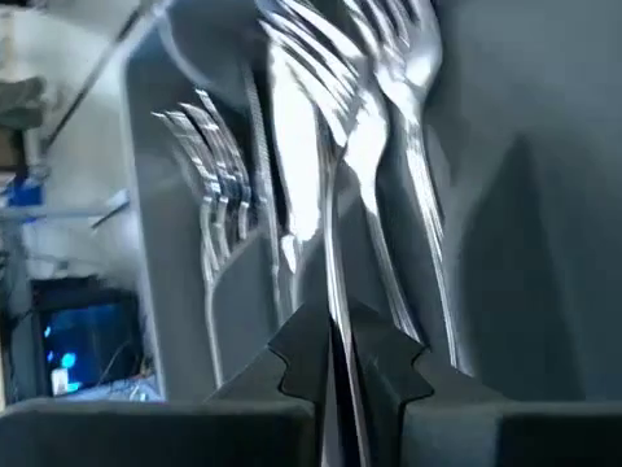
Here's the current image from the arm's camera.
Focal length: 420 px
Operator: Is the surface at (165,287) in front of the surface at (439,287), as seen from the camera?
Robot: No.
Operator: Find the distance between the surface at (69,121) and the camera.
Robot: 290.5 centimetres.
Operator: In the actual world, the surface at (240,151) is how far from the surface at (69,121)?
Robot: 326.3 centimetres.
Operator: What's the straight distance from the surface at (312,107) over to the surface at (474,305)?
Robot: 10.0 centimetres.
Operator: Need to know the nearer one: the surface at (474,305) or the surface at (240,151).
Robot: The surface at (474,305).
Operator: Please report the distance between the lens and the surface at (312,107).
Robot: 17.5 centimetres.
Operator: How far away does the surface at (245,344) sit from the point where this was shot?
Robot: 19.2 centimetres.
